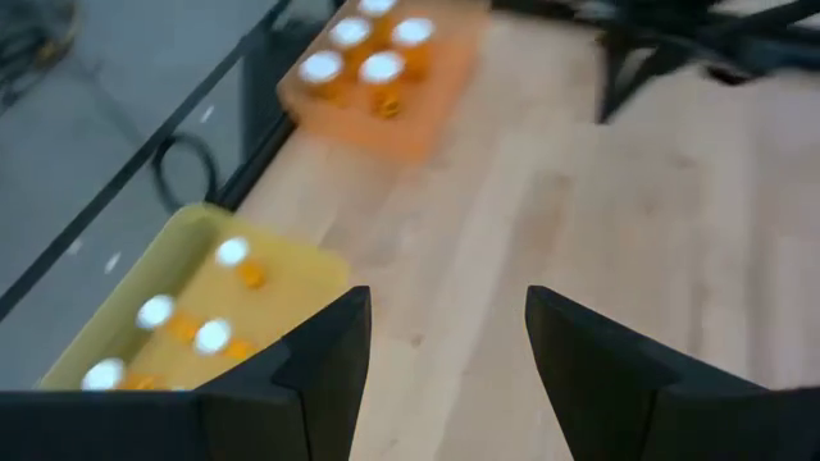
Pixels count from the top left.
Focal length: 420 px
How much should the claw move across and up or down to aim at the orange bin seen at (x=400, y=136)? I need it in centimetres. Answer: left: 2.6 cm / up: 0.0 cm
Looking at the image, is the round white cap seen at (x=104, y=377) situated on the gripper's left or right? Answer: left
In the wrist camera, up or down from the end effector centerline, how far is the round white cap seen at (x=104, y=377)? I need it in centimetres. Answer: down: 16.0 cm
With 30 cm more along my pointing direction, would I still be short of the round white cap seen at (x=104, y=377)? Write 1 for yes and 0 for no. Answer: 0
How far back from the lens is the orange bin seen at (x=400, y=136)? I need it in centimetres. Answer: 46.3 cm
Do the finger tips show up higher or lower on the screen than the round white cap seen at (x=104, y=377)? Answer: higher
